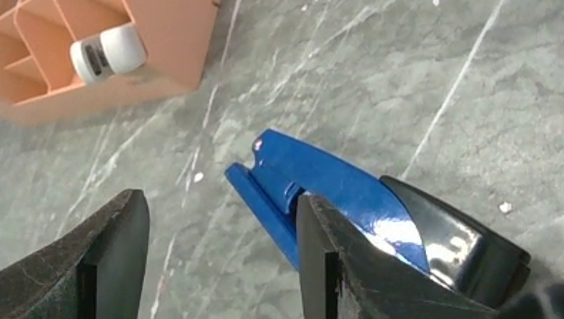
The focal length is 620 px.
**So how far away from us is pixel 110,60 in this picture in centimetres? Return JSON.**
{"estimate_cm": 36.9}

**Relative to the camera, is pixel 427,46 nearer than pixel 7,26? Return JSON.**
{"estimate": true}

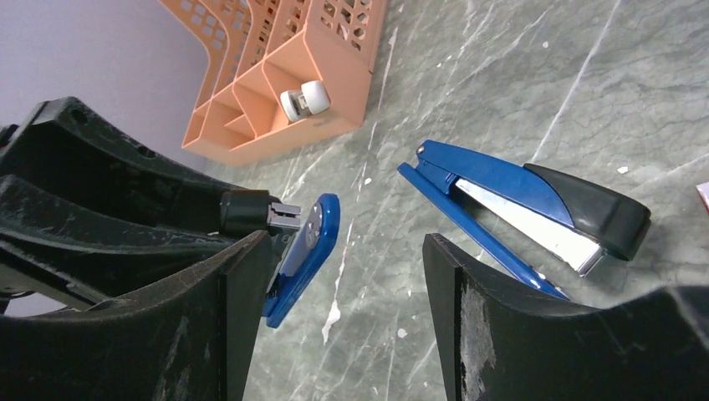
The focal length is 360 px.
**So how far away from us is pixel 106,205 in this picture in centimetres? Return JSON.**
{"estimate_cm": 19.0}

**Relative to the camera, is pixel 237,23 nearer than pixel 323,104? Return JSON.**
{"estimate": false}

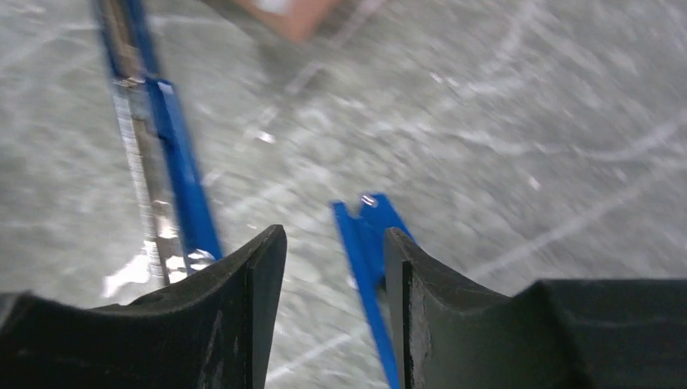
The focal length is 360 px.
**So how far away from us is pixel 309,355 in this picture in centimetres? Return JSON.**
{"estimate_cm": 22.6}

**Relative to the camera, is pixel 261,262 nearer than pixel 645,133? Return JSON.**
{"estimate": true}

